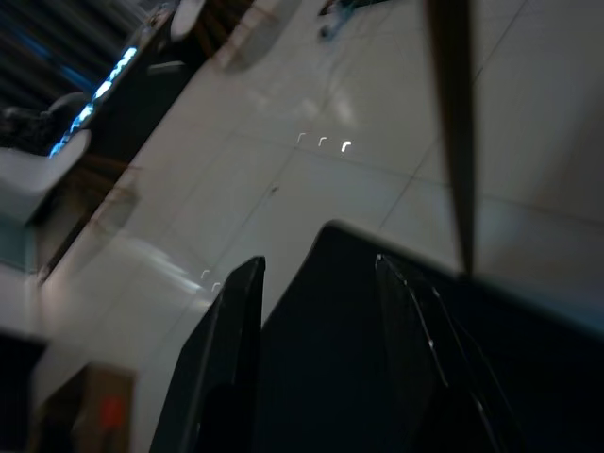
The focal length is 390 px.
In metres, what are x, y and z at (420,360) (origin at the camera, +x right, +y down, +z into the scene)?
(0.023, 0.027, 0.075)

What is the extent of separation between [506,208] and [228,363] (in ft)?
3.01

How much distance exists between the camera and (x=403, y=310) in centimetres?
8.7

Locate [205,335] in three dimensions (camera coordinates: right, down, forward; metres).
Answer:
(-0.020, 0.022, 0.077)

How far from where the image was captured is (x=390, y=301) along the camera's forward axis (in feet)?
0.32

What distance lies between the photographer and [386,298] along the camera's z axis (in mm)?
100

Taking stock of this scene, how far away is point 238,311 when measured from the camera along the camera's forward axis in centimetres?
8.1

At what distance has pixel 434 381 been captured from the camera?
0.228 feet

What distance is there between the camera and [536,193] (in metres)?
0.84

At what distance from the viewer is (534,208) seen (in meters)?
0.83

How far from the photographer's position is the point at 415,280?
0.294 ft

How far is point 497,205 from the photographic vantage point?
868mm

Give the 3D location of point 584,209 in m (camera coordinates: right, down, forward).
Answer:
(0.586, -0.034, 0.795)
